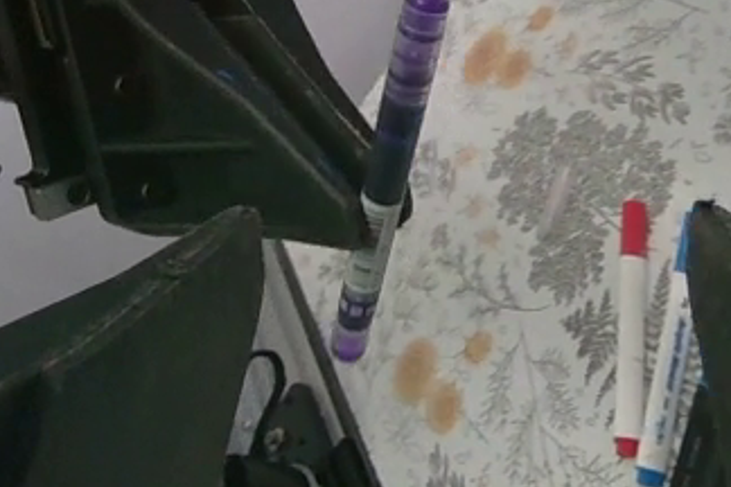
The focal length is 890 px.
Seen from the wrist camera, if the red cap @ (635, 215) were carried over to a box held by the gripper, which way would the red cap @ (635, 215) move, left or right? left
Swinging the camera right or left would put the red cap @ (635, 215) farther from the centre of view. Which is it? left
